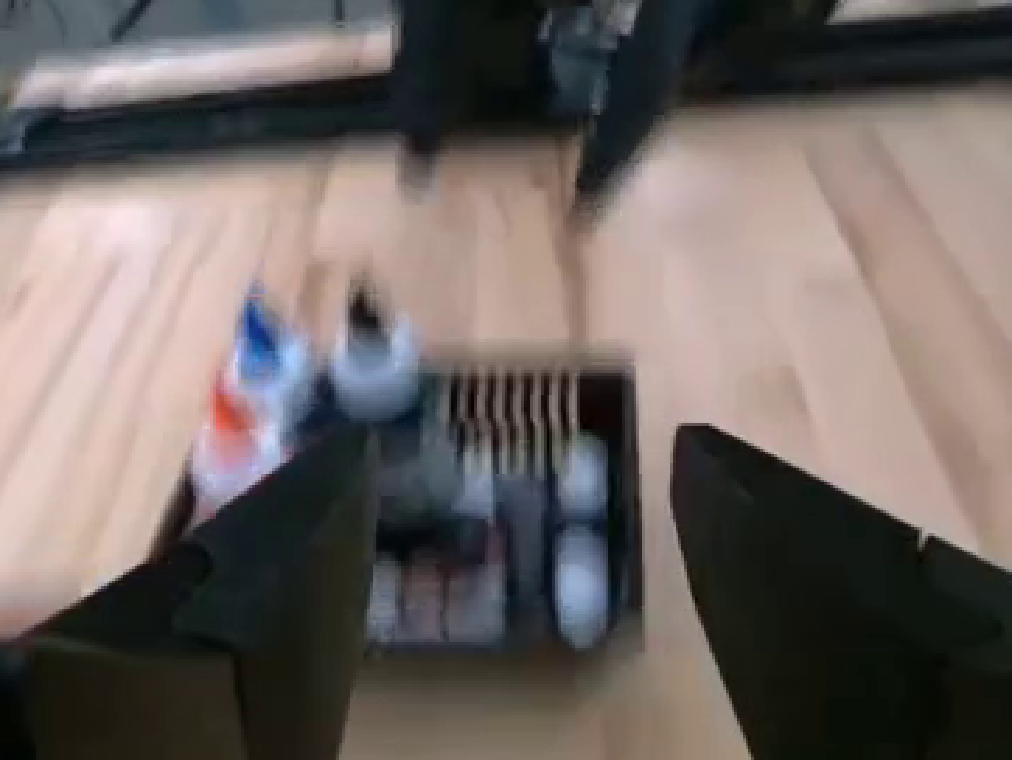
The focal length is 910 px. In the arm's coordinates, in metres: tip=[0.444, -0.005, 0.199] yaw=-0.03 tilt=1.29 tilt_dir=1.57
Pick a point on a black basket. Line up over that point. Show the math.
Black basket: pixel (497, 374)
Where the gripper would land: below the image
Gap right in the image ≈ -0.010 m
Gap up in the image ≈ 0.185 m
Image right, in the arm's axes = (cos(yaw), sin(yaw)) = (cos(-0.03), sin(-0.03)) = (1.000, -0.030)
Image up, in the arm's axes = (-sin(yaw), cos(yaw)) = (0.030, 1.000)
Move = gap right × image right + gap up × image up = -0.010 × (1.000, -0.030) + 0.185 × (0.030, 1.000) = (-0.004, 0.185) m
Goal = tip + move = (0.444, -0.005) + (-0.004, 0.185) = (0.440, 0.180) m
Distance to move = √((-0.004)² + 0.185²) = 0.185 m
Lined up before moving (within 0.02 m)? 0.185 ≥ 0.02, so no
